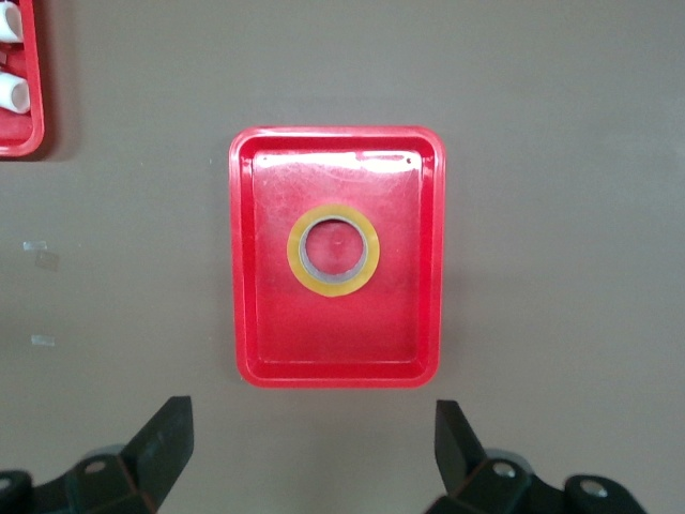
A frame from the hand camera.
- Am I right that pixel (658,464) is closer to the camera than the tray located at (336,137), or not?
- Nope.
- What's the depth of the tape located at (332,250) in this frame?
- ~55 cm.
- How far does the camera sit from pixel (546,24)?
- ~51 cm.
- Estimate how far from the lens pixel (252,338) is.
- ~55 cm.
- Please tell me the depth of pixel (155,201) as seen from the camera.
- ~54 cm.
- How far away from the viewer does pixel (244,153) sit?
- ~51 cm.
- In this picture, how far from the camera is pixel (119,255)?
- ~55 cm.
